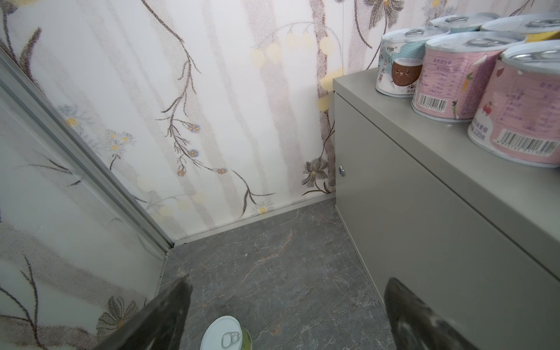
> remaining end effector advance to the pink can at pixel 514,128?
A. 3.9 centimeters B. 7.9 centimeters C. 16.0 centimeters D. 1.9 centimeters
B.
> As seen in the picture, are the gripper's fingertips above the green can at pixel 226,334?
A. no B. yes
B.
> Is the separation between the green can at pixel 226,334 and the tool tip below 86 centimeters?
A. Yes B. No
A.
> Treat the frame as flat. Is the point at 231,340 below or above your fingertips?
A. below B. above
A.
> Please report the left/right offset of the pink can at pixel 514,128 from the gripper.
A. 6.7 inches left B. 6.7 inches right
B.
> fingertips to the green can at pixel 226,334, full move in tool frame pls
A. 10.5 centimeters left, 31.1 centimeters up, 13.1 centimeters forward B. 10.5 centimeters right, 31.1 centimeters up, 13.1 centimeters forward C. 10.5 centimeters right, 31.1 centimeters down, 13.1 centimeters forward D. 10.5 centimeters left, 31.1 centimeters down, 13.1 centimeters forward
D.
